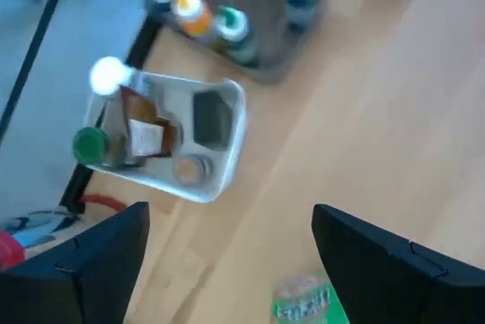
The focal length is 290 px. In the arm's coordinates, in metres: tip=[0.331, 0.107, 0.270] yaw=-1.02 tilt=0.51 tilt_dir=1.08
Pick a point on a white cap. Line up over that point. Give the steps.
White cap: pixel (111, 73)
Spot straight below the gripper: (270, 197)
Offset right in the image ≈ -0.163 m
Offset up in the image ≈ 0.139 m
Image right, in the arm's axes = (cos(yaw), sin(yaw)) = (cos(-1.02), sin(-1.02)) = (0.523, -0.852)
Image up, in the arm's axes = (-sin(yaw), cos(yaw)) = (0.852, 0.523)
Move = offset right × image right + offset up × image up = -0.163 × (0.523, -0.852) + 0.139 × (0.852, 0.523) = (0.033, 0.212) m
Goal = tip + move = (0.331, 0.107) + (0.033, 0.212) = (0.364, 0.319) m
Length of the move = √(0.033² + 0.212²) = 0.215 m
Lined up to begin with (within 0.02 m)? 0.215 ≥ 0.02, so no
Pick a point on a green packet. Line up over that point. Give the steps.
Green packet: pixel (306, 304)
Spot straight below the gripper: (270, 197)
Offset right in the image ≈ 0.040 m
Offset up in the image ≈ -0.134 m
Image right, in the arm's axes = (cos(yaw), sin(yaw)) = (cos(-1.02), sin(-1.02)) = (0.523, -0.852)
Image up, in the arm's axes = (-sin(yaw), cos(yaw)) = (0.852, 0.523)
Move = offset right × image right + offset up × image up = 0.040 × (0.523, -0.852) + (-0.134) × (0.852, 0.523) = (-0.093, -0.104) m
Goal = tip + move = (0.331, 0.107) + (-0.093, -0.104) = (0.238, 0.003) m
Length of the move = √((-0.093)² + (-0.104)²) = 0.140 m
Lined up to begin with (within 0.02 m)? 0.140 ≥ 0.02, so no
